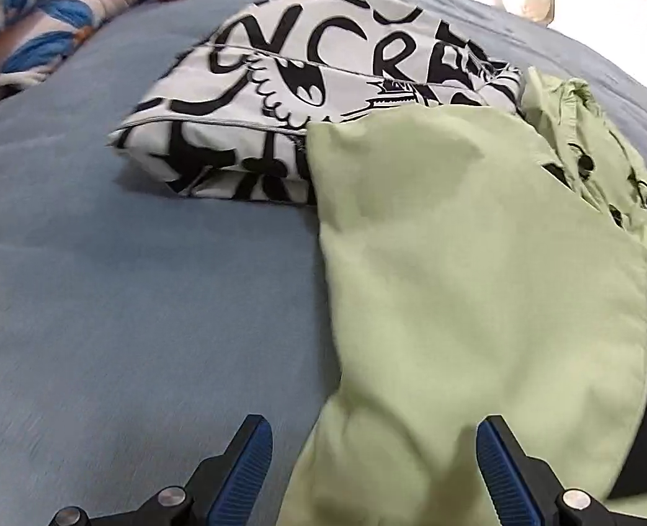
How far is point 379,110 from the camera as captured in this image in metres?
0.24

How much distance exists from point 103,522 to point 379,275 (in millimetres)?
149

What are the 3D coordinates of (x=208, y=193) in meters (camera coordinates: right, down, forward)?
(-0.075, -0.046, 0.237)

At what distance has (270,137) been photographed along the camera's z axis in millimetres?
216

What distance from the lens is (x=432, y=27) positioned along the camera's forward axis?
0.34 m

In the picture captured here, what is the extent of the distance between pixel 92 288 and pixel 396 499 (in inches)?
7.33

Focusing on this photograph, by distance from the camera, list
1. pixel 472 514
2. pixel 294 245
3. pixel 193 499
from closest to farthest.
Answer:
pixel 193 499
pixel 472 514
pixel 294 245

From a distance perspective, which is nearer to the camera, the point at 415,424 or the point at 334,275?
the point at 415,424

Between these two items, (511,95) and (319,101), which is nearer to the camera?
(319,101)

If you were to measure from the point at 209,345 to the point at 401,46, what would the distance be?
0.30 m

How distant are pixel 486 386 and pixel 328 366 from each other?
73 millimetres

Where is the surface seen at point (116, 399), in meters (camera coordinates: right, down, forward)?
(-0.099, 0.058, 0.151)

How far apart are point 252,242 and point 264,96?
100mm

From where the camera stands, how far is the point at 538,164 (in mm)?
226

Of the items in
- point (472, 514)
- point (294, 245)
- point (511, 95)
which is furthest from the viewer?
point (511, 95)

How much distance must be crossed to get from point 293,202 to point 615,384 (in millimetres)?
223

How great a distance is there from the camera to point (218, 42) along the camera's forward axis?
0.901 ft

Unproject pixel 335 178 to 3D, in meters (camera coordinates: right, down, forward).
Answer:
(0.006, -0.047, 0.205)

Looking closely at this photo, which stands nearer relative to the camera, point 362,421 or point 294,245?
point 362,421

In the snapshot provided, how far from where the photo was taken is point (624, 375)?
0.17m

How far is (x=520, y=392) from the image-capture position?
0.494ft

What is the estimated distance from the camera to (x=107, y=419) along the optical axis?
144 mm

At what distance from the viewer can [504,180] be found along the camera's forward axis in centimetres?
21.0
